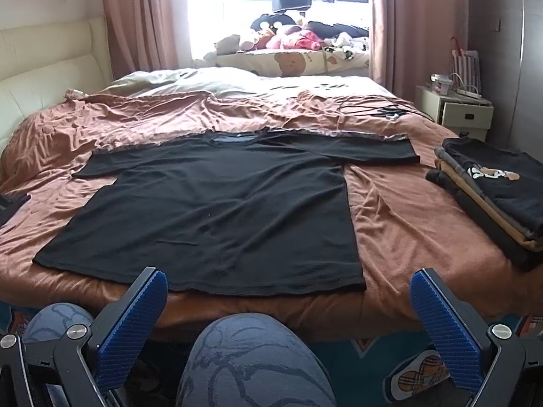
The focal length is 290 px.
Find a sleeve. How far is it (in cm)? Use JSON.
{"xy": [368, 144], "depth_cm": 81.2}
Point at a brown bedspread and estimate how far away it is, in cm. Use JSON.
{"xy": [410, 225], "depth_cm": 47.1}
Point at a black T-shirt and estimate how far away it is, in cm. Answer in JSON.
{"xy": [227, 212], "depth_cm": 52.7}
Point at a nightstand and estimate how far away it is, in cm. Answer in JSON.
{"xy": [465, 115], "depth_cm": 149.5}
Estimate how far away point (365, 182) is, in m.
0.609
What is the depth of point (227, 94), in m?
1.317
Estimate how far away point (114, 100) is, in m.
1.206
